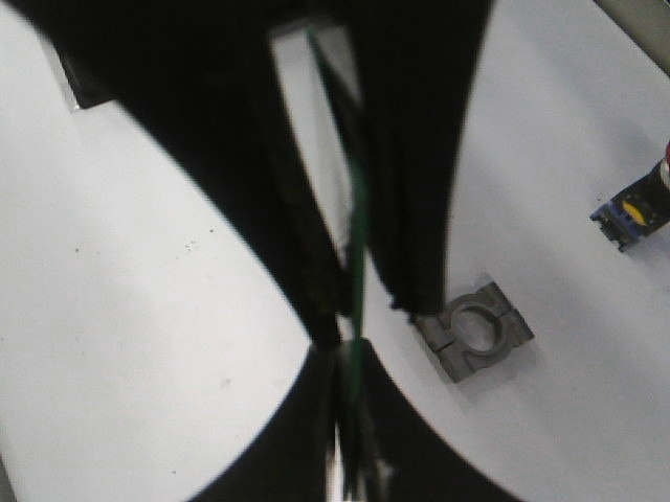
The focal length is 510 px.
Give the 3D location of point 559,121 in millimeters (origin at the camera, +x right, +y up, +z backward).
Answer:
(146, 78, -342)

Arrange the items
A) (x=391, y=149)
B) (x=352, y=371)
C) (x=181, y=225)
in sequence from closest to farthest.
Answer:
(x=391, y=149), (x=352, y=371), (x=181, y=225)

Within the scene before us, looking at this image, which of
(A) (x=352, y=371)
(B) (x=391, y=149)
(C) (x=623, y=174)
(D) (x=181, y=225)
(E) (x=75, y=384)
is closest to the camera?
(B) (x=391, y=149)

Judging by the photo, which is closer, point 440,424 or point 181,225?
point 440,424

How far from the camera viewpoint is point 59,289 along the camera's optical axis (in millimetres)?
276

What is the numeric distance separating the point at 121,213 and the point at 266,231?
25.3cm

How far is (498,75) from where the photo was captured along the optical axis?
35.3 cm

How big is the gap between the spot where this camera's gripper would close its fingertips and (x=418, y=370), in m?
0.165

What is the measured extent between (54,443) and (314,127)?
0.735 feet

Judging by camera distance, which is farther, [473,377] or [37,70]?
[37,70]

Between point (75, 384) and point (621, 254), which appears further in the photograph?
point (621, 254)

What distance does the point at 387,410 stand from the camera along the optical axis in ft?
0.274

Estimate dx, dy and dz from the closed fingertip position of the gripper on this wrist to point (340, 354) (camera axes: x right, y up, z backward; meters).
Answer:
(0.000, 0.009, 0.014)

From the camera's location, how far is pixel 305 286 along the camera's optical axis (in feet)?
0.261

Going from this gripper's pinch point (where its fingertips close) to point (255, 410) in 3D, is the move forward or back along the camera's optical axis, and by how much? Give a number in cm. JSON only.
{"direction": "forward", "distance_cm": 14.1}

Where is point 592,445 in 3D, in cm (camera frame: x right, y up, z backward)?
(12.9, -10.5, -26.5)

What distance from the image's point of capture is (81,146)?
311 millimetres

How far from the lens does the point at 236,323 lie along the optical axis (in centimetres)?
27.5

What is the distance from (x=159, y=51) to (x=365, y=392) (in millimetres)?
63

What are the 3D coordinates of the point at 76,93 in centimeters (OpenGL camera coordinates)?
(-16.4, 9.2, -32.3)

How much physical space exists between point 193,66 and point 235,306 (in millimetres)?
236

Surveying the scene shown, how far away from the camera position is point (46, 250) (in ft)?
0.931

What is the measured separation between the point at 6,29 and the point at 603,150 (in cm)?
39.9

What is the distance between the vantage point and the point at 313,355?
10.6 cm

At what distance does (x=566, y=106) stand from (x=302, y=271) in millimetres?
327

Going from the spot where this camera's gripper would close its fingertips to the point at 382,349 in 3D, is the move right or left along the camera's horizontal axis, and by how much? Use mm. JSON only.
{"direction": "right", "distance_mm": 23}

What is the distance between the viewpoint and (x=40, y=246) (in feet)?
0.934
